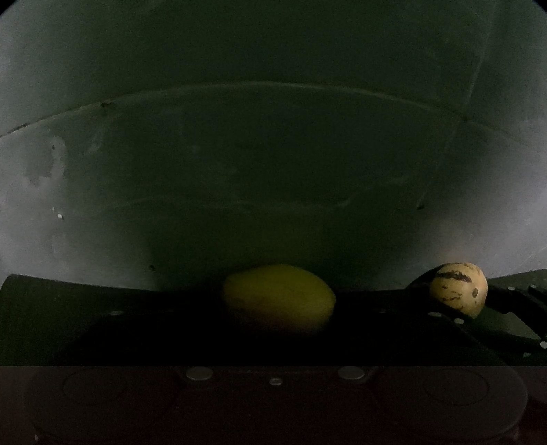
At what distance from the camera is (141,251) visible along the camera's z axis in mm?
155

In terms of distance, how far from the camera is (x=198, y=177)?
0.392 feet

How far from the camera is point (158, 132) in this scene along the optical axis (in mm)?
100

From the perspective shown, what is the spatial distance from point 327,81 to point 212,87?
0.140 feet

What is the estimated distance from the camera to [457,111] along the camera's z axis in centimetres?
9.4

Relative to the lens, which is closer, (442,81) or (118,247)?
(442,81)

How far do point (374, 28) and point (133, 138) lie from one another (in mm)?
106

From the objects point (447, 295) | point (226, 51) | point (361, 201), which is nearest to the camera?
point (226, 51)

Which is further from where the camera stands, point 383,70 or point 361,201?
point 361,201

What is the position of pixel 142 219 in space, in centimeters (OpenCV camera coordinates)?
(-7.3, -0.3, 13.5)

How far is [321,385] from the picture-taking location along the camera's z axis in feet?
0.18

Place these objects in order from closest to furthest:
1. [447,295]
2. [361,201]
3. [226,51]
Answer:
1. [226,51]
2. [361,201]
3. [447,295]

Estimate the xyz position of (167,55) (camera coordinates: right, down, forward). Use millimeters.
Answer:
(-38, -61, 77)

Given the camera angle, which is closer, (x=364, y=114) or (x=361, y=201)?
(x=364, y=114)

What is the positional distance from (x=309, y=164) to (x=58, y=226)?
0.522 ft

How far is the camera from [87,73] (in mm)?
73

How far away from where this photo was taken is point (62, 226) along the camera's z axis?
0.13 metres

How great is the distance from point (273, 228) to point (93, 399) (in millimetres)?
121

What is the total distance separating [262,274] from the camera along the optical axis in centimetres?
14.7

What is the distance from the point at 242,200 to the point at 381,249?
0.326 ft

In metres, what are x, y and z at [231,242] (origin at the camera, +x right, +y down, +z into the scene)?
(-0.025, 0.011, 0.154)

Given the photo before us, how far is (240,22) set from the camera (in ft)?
0.23
